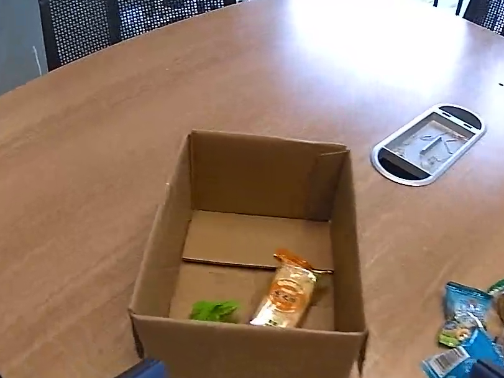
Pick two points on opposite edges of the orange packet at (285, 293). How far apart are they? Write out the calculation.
True size ≈ 3.5 cm
Edges: (269, 287), (310, 303)
Size in the image = sqrt((310 - 269)^2 + (303 - 287)^2) = 44 px
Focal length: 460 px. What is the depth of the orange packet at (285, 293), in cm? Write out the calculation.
Distance from the camera = focal length * true size / size in the image = 460 * 3.5 / 44 = 36.6 cm
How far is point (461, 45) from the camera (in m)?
0.887
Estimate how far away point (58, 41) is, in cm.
75.8
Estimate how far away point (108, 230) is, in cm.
44.3
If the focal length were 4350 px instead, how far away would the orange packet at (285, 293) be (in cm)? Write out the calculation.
Distance from the camera = focal length * true size / size in the image = 4350 * 3.5 / 44 = 346.0 cm
